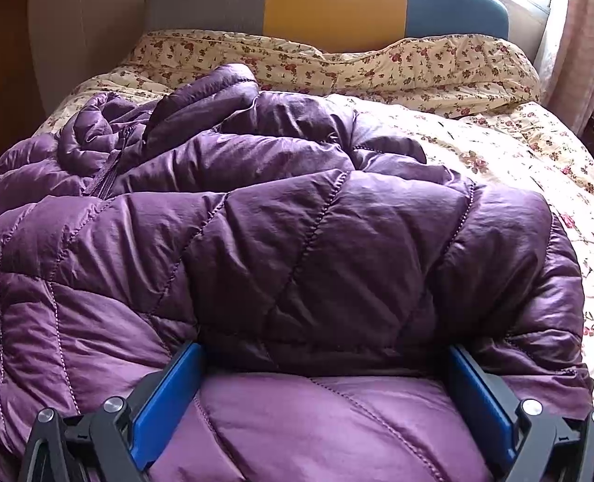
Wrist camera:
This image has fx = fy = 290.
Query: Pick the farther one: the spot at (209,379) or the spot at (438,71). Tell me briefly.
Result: The spot at (438,71) sits farther back.
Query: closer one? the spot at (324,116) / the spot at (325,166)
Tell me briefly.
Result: Pretty sure it's the spot at (325,166).
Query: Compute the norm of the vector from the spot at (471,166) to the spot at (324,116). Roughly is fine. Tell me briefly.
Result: It's about 5 in.
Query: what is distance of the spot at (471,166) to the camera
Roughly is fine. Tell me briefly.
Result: Somewhere near 8 in.
